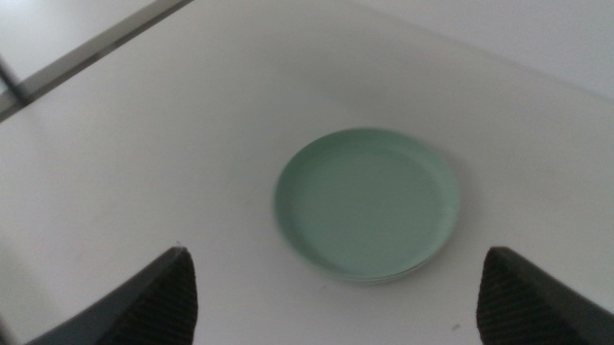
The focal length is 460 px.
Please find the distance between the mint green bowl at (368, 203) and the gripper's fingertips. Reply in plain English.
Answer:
Distance is 14.7 inches.
